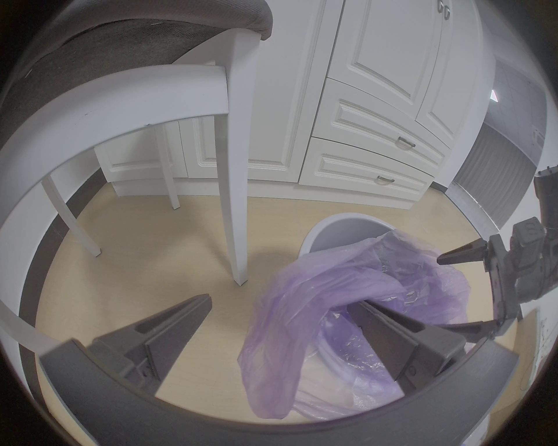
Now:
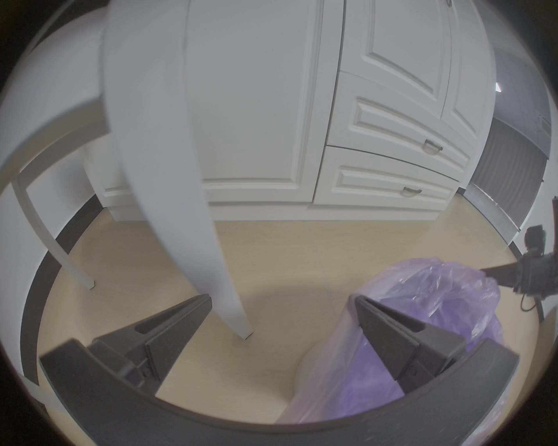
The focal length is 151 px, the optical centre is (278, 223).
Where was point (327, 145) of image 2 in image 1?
[312, 136]
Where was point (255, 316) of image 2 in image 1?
[249, 269]
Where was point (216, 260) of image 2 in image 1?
[244, 189]
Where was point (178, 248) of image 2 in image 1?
[231, 178]
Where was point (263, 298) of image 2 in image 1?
[255, 255]
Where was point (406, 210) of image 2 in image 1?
[381, 197]
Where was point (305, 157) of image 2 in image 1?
[293, 145]
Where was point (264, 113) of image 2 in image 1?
[263, 107]
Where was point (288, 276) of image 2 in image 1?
[275, 240]
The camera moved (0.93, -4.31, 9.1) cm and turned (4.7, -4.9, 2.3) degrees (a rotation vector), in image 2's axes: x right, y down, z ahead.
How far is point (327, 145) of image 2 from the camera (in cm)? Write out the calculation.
Same point in image 1: (312, 136)
Lens distortion: too large to triangulate
Depth ≈ 34.3 cm
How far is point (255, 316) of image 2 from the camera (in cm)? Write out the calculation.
Same point in image 1: (249, 269)
Lens distortion: too large to triangulate
Depth ≈ 28.3 cm
